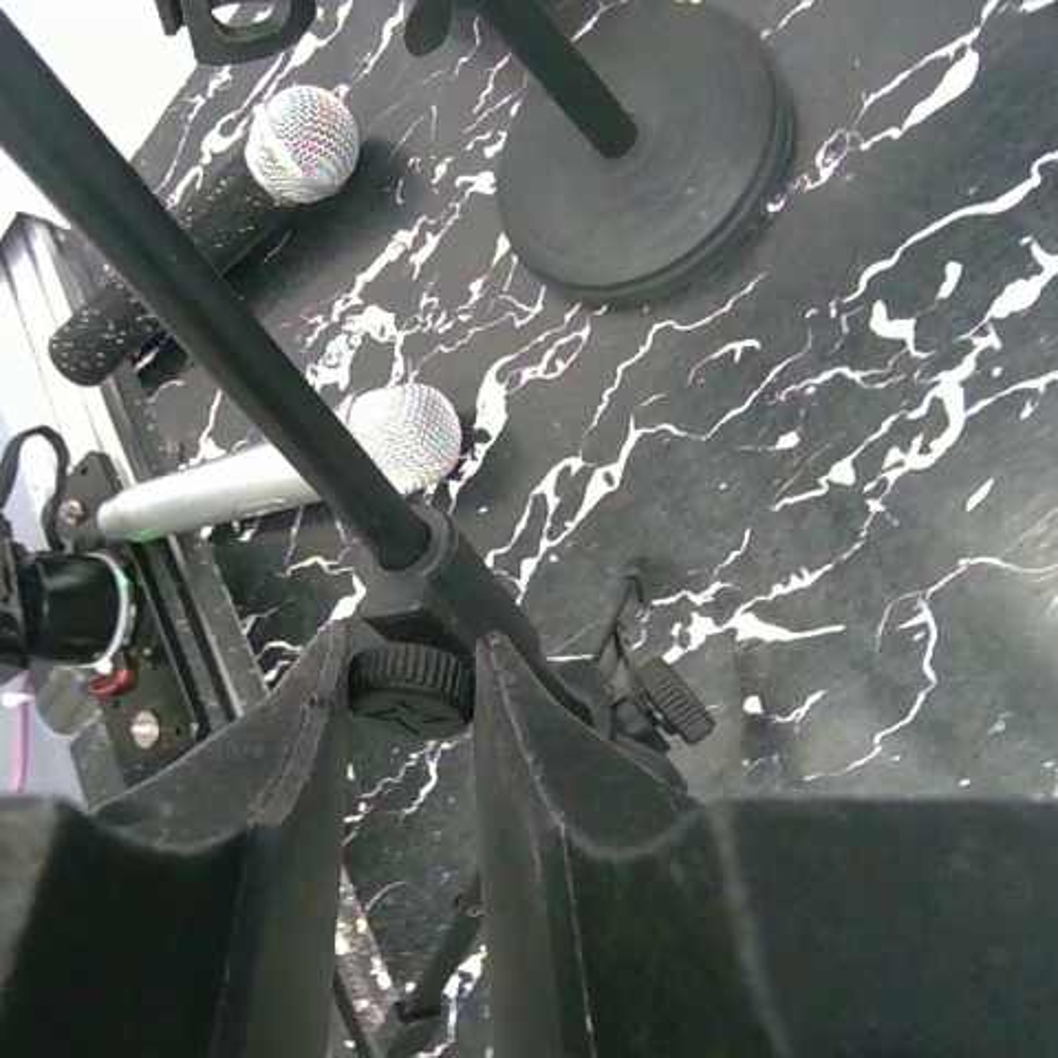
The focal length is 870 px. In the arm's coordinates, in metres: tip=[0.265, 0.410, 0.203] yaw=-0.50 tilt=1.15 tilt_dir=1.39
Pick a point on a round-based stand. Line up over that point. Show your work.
Round-based stand: at (627, 230)
Spot straight below the gripper: (728, 678)
Error right in the image ≈ -0.021 m
Error up in the image ≈ 0.164 m
Image right, in the arm's axes = (cos(yaw), sin(yaw)) = (cos(-0.50), sin(-0.50)) = (0.878, -0.479)
Image up, in the arm's axes = (-sin(yaw), cos(yaw)) = (0.479, 0.878)
Move = error right × image right + error up × image up = -0.021 × (0.878, -0.479) + 0.164 × (0.479, 0.878) = (0.060, 0.154) m
New position = tip + move = (0.265, 0.410) + (0.060, 0.154) = (0.325, 0.564) m
Distance to move = √(0.060² + 0.154²) = 0.165 m
Lined up to begin with (within 0.02 m)? 0.165 ≥ 0.02, so no
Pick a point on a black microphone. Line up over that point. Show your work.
Black microphone: at (298, 155)
Spot straight below the gripper: (728, 678)
Error right in the image ≈ -0.166 m
Error up in the image ≈ 0.237 m
Image right, in the arm's axes = (cos(yaw), sin(yaw)) = (cos(-0.50), sin(-0.50)) = (0.878, -0.479)
Image up, in the arm's axes = (-sin(yaw), cos(yaw)) = (0.479, 0.878)
Move = error right × image right + error up × image up = -0.166 × (0.878, -0.479) + 0.237 × (0.479, 0.878) = (-0.032, 0.288) m
New position = tip + move = (0.265, 0.410) + (-0.032, 0.288) = (0.233, 0.698) m
Distance to move = √((-0.032)² + 0.288²) = 0.290 m
Lined up to begin with (within 0.02 m)? 0.290 ≥ 0.02, so no
